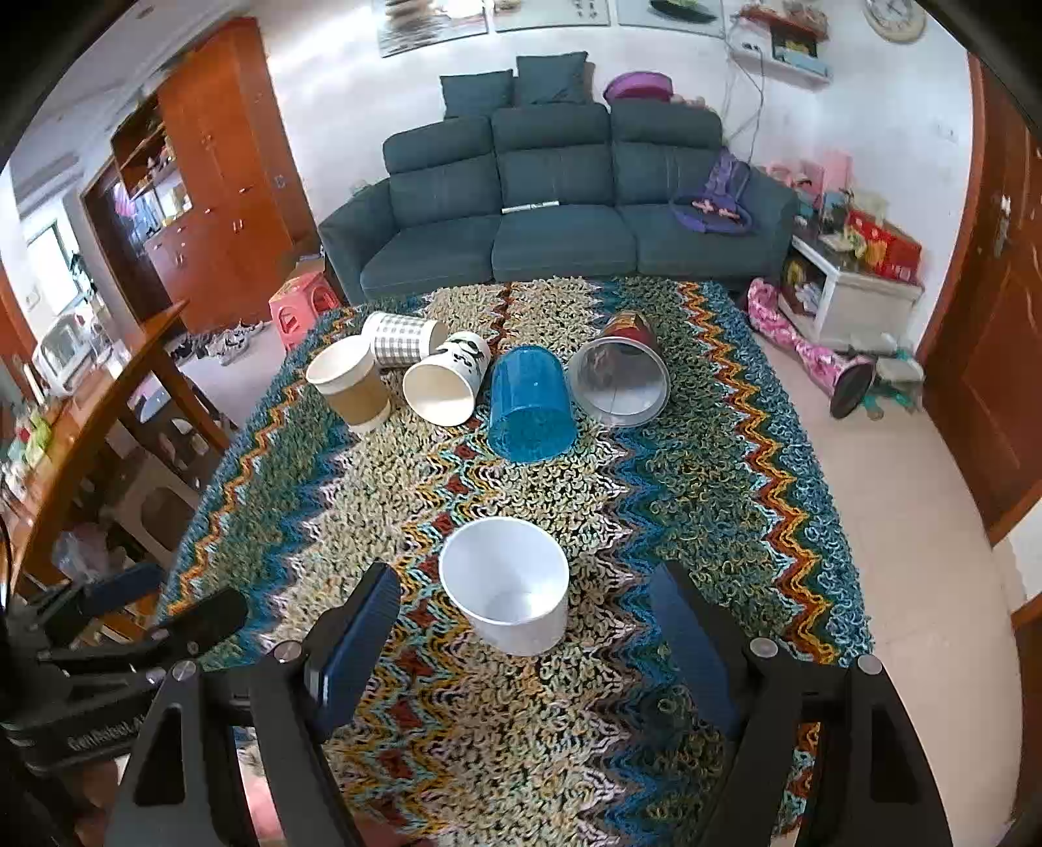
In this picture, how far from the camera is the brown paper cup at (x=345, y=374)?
33.9 cm

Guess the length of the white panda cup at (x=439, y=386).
9.9 cm

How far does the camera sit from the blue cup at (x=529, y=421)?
31.4 cm

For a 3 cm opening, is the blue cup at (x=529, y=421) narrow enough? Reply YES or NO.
NO

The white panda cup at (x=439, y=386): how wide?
6.3 cm

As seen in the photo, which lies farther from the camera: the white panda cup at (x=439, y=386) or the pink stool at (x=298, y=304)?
the pink stool

